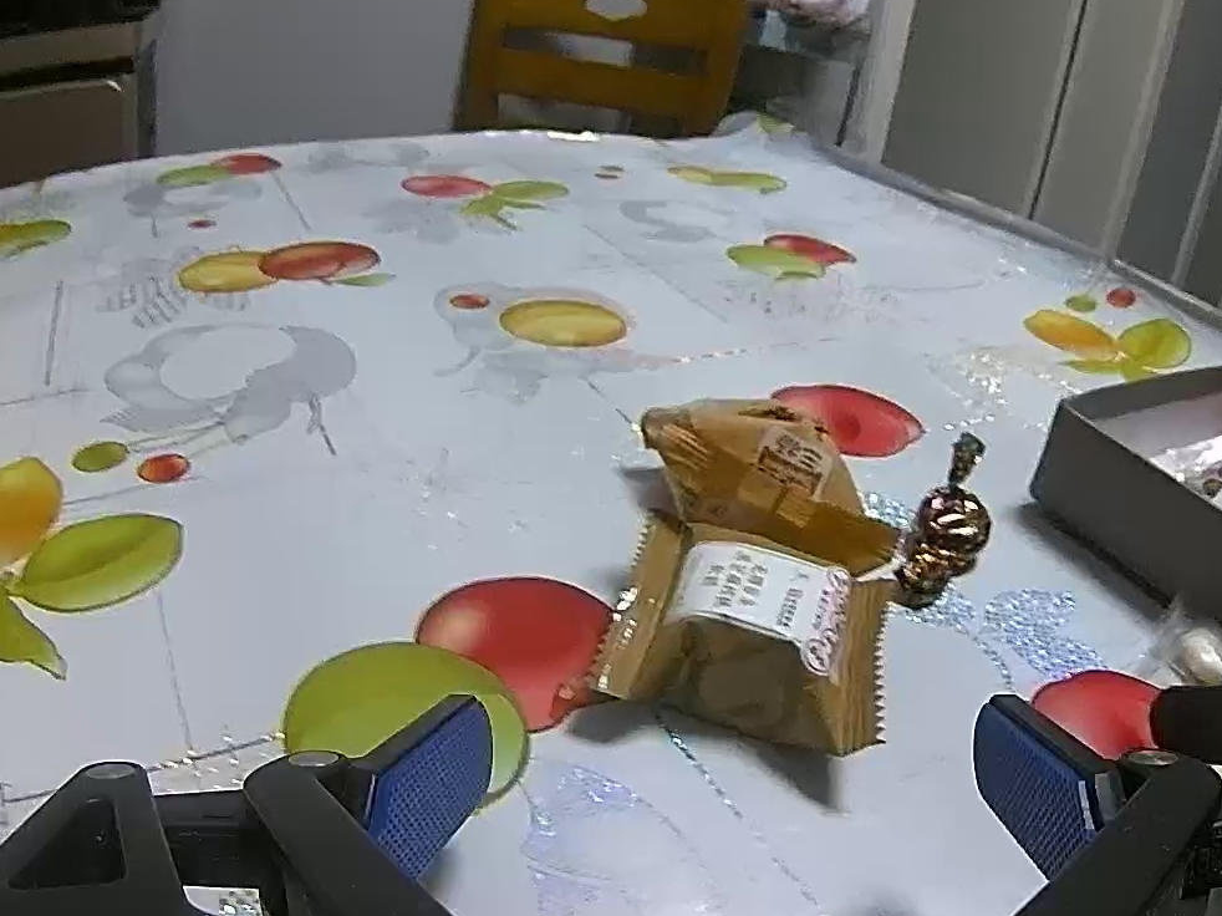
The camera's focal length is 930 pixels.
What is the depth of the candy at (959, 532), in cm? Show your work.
Real size ≈ 2.4 cm
Endpoints: (917, 509), (984, 547)
Apparent size = √((984 − 917)² + (547 − 509)²) = 77 px
Depth = focal length × real size ÷ apparent size = 930 × 2.4 ÷ 77 = 29.0 cm
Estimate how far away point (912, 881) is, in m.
0.177
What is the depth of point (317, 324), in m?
0.352
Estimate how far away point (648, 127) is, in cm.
138.3
